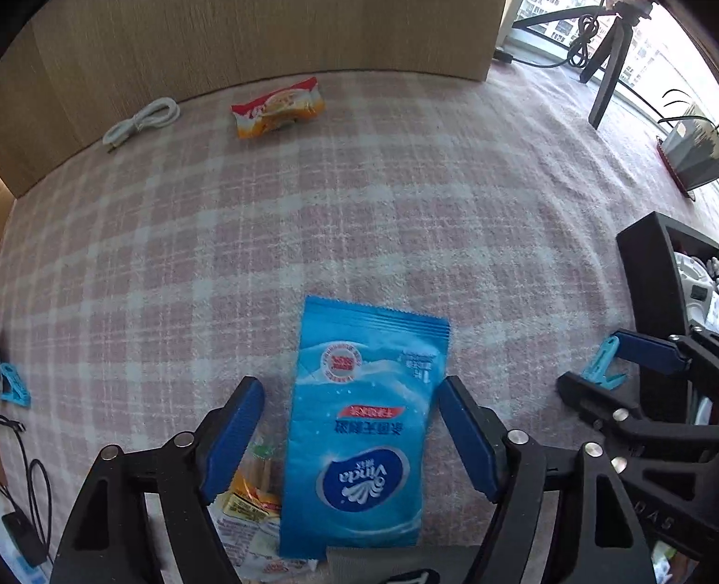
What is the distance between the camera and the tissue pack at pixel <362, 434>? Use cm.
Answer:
It's roughly 9.9 centimeters from the lens.
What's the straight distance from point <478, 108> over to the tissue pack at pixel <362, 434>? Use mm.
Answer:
Roughly 228 millimeters in a straight line.
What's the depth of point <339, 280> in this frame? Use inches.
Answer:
Maybe 5.2 inches.
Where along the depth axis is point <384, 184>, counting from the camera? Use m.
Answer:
Estimated at 0.147 meters.
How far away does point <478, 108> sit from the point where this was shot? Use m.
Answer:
The depth is 0.173 meters.
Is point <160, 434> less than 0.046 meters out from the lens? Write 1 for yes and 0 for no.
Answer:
0
